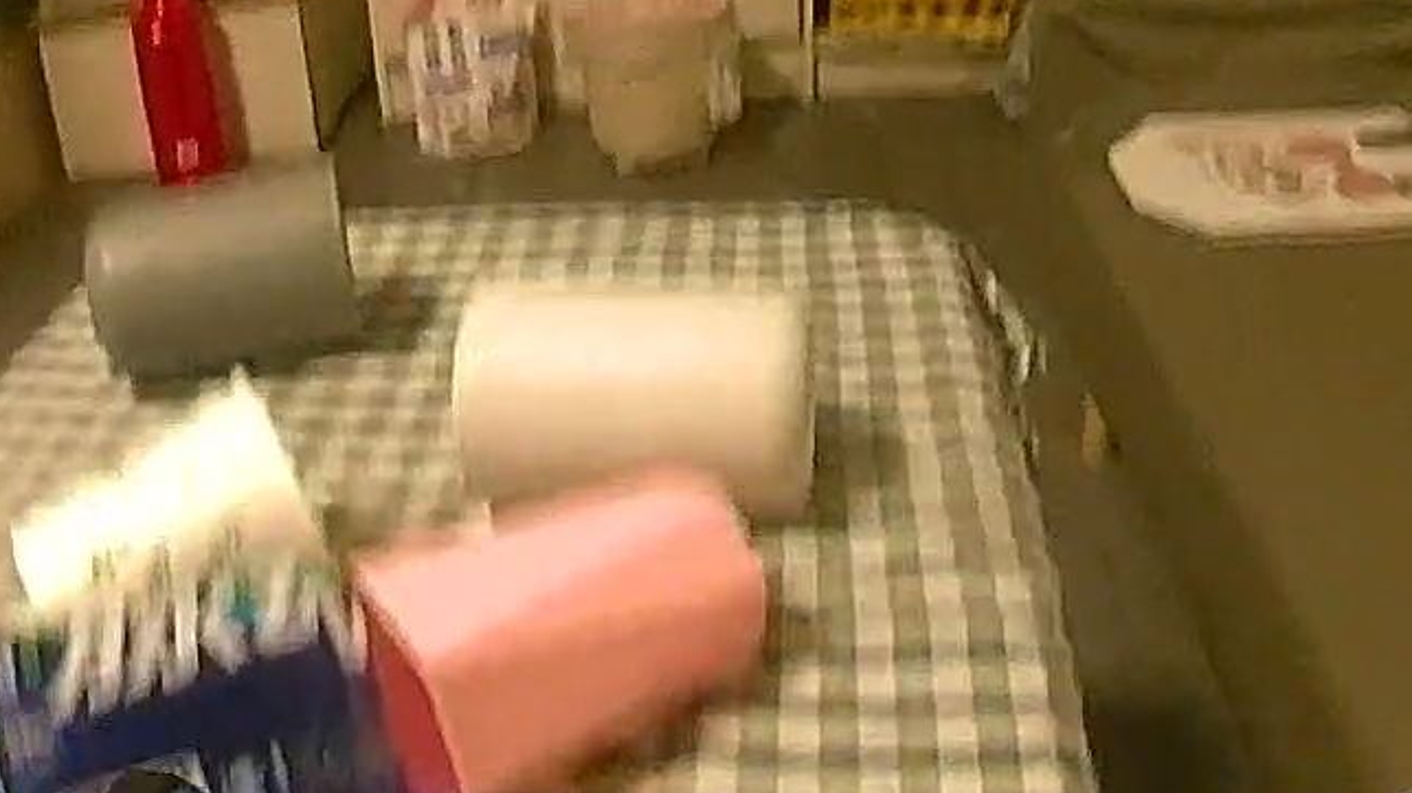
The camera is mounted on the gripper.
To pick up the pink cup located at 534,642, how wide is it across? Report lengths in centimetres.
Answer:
6.0 cm
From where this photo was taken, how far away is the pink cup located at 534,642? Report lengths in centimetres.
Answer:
28.8 cm
